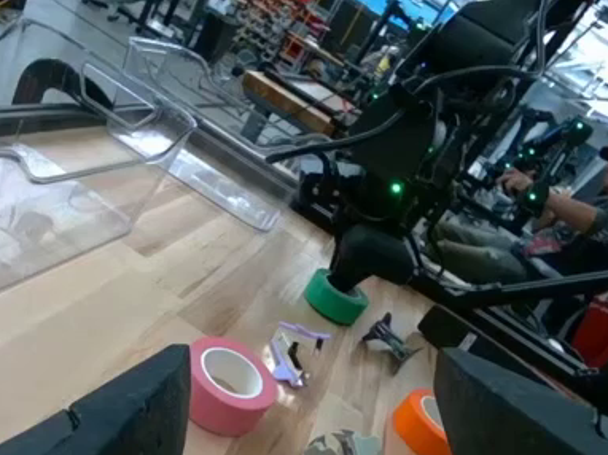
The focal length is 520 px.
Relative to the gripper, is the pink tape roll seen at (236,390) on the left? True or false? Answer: true
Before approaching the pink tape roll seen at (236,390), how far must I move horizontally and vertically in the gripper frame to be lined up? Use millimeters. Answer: left: 32 millimeters; down: 115 millimeters
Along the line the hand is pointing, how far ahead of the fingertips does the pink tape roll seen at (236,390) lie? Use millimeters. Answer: 187 millimeters
